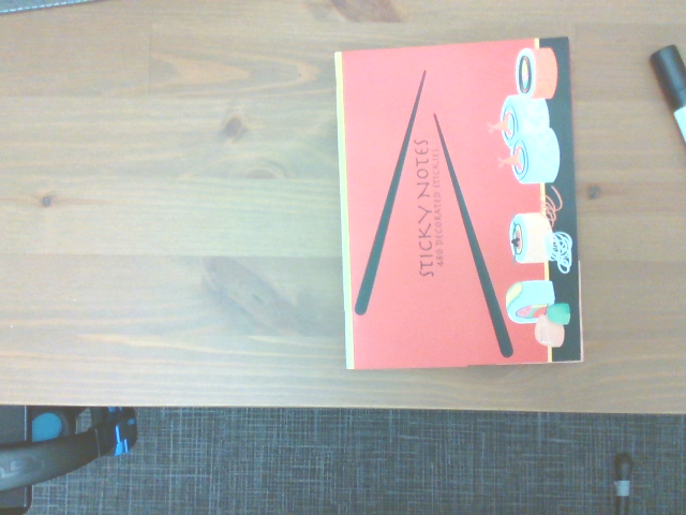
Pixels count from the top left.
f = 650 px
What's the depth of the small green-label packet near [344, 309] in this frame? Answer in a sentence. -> No small green-label packet in view, so I can't say.
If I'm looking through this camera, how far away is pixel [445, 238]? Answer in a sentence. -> The z-distance from the camera to pixel [445, 238] is 35.9 centimeters.
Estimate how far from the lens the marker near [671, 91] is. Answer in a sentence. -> From where the picture was taken, the marker near [671, 91] is about 35.8 centimeters away.
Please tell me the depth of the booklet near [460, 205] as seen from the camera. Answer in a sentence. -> In this image, the depth of the booklet near [460, 205] is roughly 35.9 centimeters.
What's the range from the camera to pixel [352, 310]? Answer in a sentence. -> Measured from the camera, pixel [352, 310] is 36.0 centimeters away.
